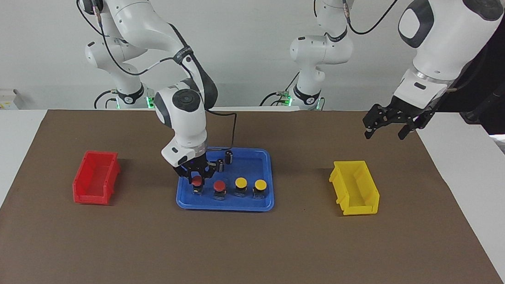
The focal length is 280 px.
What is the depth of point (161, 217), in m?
0.946
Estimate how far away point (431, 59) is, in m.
0.547
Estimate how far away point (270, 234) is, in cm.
91.9
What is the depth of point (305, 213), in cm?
96.6
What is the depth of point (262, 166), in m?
1.069
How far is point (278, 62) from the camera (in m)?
1.774
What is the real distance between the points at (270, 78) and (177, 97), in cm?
134.4
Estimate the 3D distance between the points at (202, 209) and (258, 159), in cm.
30.3
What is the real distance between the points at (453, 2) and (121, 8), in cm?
70.1
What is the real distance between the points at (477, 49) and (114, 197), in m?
1.009
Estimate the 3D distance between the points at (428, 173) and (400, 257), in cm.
39.4
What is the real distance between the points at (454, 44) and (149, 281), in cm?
89.8
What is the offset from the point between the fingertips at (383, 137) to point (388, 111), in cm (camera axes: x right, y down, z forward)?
-3.6, -5.3, -8.4
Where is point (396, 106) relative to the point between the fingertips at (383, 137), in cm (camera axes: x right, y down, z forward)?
-2.9, -6.0, -10.4
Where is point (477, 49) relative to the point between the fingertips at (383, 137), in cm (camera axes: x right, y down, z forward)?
2.7, -13.3, -24.5
